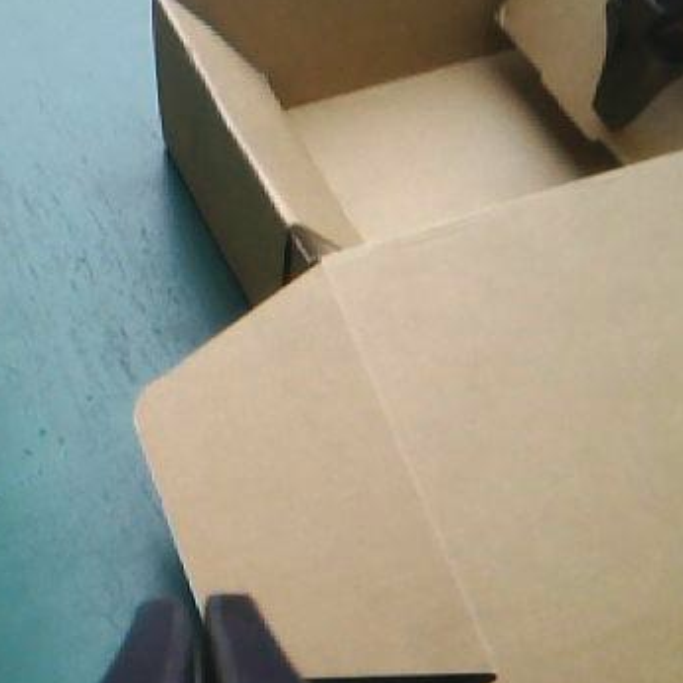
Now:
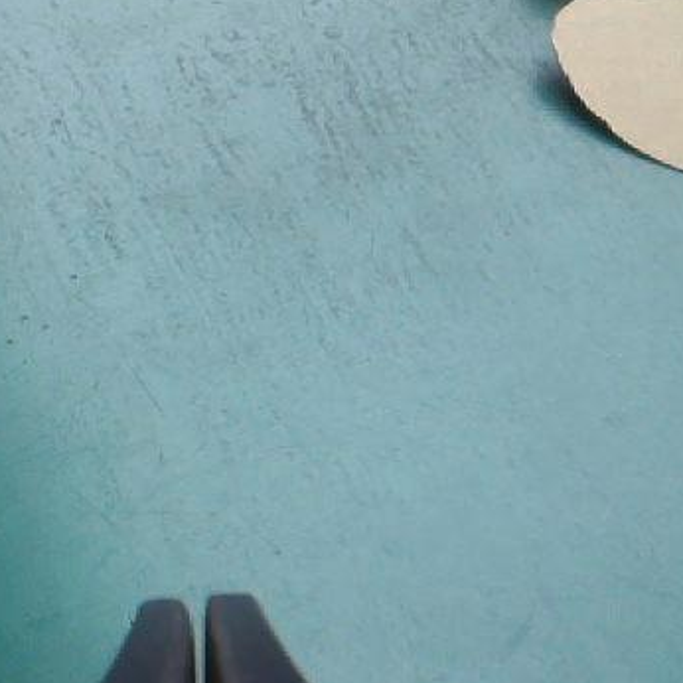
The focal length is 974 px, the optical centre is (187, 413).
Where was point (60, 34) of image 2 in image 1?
[82, 188]
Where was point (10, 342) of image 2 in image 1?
[22, 457]
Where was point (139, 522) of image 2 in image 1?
hidden
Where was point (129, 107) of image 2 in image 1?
[140, 254]
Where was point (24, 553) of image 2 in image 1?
[23, 651]
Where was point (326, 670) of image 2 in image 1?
out of view
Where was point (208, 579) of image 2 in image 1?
hidden
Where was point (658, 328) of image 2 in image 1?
hidden
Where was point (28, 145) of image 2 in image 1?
[49, 283]
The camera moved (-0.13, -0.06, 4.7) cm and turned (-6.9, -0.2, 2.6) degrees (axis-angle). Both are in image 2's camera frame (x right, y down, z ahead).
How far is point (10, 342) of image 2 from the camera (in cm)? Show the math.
Same point in image 1: (22, 457)
Lens distortion: small
Without the rotation = (22, 457) rotated by (6.9, 0.2, -2.6) degrees = (25, 347)
Disparity in x = 25 - 10 = 15 px
Pixels from centre = 25 - 187 = -162 px
Depth = (focal length * move right - pixels from centre * move ahead) / disparity = (974 * (-0.13) - (-162) * 4.7) / 15 = (-126.62 - (-761.4)) / 15 = 634.78 / 15 = 42.3 cm
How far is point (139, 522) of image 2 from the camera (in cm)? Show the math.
Same point in image 1: hidden, so can't triangulate
Depth by eye ≈ 39.1 cm
